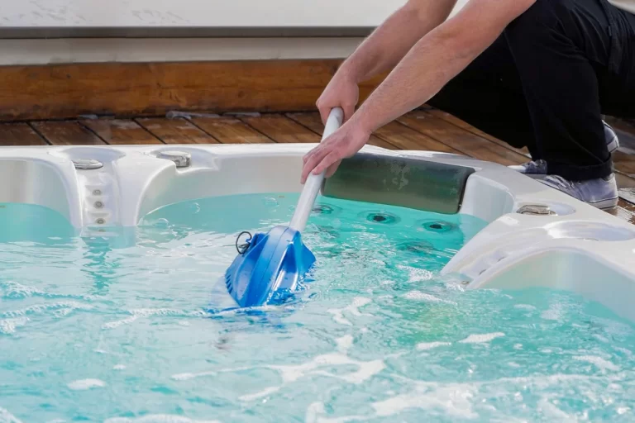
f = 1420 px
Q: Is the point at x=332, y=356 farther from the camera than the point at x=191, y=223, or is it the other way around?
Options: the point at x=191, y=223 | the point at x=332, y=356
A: the point at x=191, y=223
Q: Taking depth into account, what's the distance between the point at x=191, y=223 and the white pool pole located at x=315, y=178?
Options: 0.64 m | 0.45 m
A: 0.45 m
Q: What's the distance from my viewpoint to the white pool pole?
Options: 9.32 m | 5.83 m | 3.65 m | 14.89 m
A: 3.65 m
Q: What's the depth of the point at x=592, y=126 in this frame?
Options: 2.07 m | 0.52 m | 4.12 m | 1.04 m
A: 4.12 m
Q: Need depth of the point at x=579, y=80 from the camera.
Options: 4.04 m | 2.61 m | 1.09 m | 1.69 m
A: 4.04 m
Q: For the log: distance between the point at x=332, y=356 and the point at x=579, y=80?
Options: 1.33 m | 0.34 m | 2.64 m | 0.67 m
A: 1.33 m
